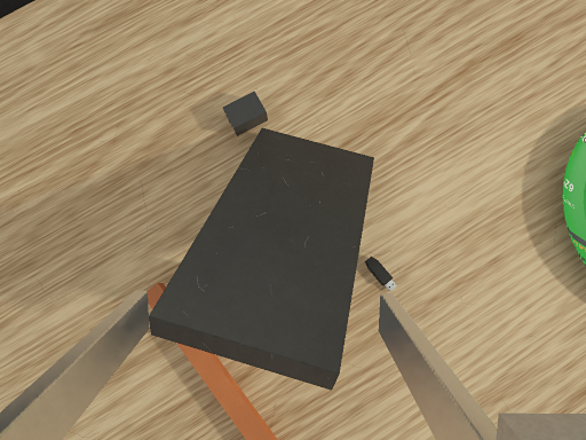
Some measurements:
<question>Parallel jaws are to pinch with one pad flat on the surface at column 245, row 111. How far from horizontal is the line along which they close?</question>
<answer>About 90°.</answer>
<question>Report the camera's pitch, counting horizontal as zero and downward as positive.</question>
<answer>About 80°.</answer>
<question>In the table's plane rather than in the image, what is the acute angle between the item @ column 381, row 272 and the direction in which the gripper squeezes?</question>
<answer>About 50°.</answer>
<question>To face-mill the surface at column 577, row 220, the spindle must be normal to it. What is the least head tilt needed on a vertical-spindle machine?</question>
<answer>About 19°.</answer>
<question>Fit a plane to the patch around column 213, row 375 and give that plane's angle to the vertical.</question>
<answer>About 90°.</answer>
